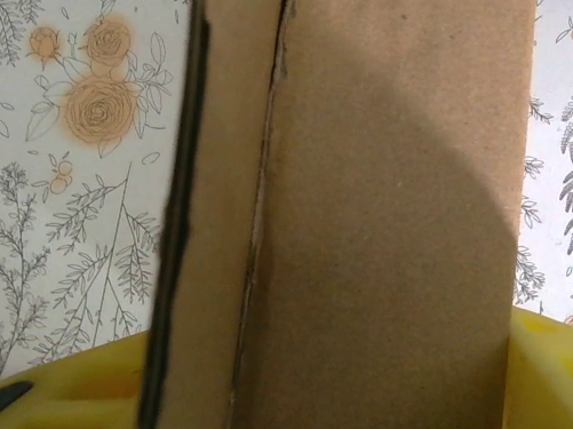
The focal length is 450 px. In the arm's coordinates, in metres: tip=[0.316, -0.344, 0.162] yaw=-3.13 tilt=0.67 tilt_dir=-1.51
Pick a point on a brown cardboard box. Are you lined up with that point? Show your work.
Brown cardboard box: pixel (355, 164)
Spot straight below the gripper: (355, 330)
Offset right in the image ≈ 0.001 m
Offset up in the image ≈ 0.030 m
Image right, in the arm's axes = (cos(yaw), sin(yaw)) = (cos(-3.13), sin(-3.13)) = (-1.000, -0.012)
Image up, in the arm's axes = (-sin(yaw), cos(yaw)) = (0.012, -1.000)
Move = offset right * image right + offset up * image up = 0.001 * (-1.000, -0.012) + 0.030 * (0.012, -1.000) = (-0.001, -0.030) m
Goal = tip + move = (0.316, -0.344) + (-0.001, -0.030) = (0.315, -0.374) m
Length of the move = sqrt((-0.001)^2 + (-0.030)^2) = 0.030 m
Lined up (within 0.02 m)? 0.030 >= 0.02, so no
